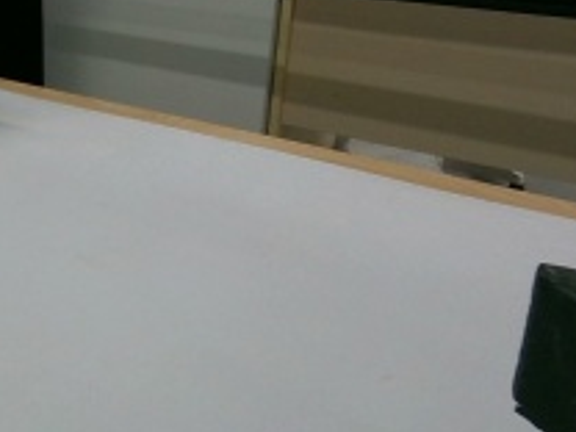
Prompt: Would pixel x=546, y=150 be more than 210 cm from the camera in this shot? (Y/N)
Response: N

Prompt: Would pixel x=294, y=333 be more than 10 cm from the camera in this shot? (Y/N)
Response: Y

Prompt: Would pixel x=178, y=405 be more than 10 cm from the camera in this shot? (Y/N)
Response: Y

